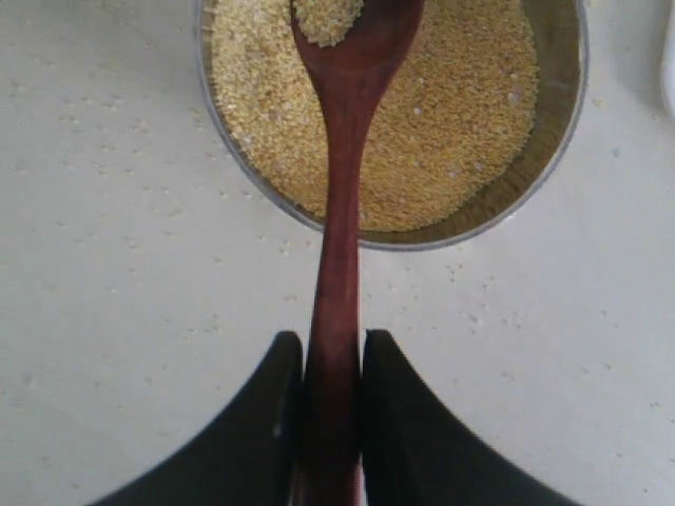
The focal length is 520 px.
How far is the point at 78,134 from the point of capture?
226 mm

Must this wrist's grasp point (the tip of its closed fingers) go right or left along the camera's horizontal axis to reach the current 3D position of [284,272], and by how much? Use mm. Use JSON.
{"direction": "left", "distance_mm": 23}

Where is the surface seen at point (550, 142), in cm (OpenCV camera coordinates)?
(8.0, -3.3, 19.5)

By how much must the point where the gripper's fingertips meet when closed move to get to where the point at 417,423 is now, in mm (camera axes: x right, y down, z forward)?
(13, -3, -40)

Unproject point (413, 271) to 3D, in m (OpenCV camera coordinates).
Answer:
(0.038, 0.020, 0.252)

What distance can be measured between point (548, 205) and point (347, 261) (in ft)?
0.604

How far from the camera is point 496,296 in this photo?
0.259 m

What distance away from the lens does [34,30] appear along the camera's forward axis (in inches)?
8.69

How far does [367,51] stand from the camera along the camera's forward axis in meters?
0.150

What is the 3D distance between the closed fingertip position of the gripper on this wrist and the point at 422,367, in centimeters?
14.6

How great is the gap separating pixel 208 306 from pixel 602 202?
201 millimetres

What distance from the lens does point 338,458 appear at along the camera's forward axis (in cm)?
9.5

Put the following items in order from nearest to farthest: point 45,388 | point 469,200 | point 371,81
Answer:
point 371,81 → point 469,200 → point 45,388

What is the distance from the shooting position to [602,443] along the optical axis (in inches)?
10.65

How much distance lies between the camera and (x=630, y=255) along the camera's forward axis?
0.880 feet

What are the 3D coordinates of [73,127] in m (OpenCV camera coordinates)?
(-0.113, -0.045, 0.226)

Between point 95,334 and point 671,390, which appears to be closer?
point 95,334

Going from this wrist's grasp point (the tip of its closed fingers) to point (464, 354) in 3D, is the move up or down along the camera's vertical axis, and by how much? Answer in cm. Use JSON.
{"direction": "down", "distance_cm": 2.9}

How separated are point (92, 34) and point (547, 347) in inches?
10.15

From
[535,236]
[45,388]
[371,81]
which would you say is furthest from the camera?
[535,236]

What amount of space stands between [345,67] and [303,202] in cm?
6.0

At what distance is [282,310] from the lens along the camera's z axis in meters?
0.244

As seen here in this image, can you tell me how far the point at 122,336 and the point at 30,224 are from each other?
6.3cm

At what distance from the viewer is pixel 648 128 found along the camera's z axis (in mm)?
266

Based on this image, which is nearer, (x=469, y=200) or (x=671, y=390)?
(x=469, y=200)

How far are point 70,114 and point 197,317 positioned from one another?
104 millimetres

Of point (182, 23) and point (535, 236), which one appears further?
point (535, 236)
